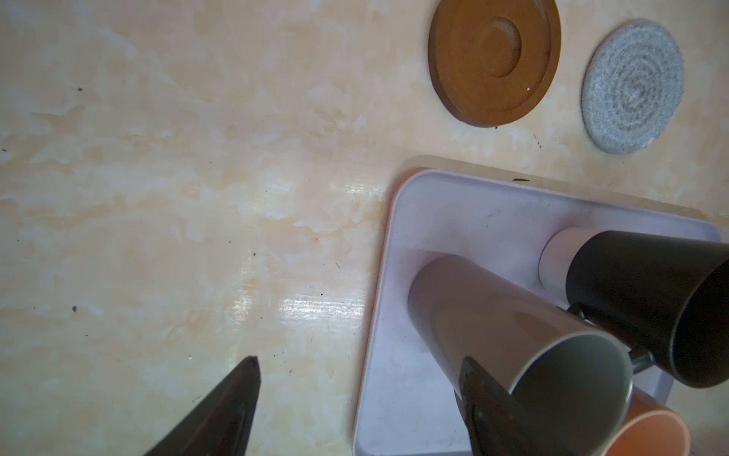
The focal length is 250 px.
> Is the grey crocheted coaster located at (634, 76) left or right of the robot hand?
Looks like right.
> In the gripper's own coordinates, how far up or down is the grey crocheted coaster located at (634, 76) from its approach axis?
It's 3.7 in up.
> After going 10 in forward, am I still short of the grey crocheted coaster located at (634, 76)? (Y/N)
N
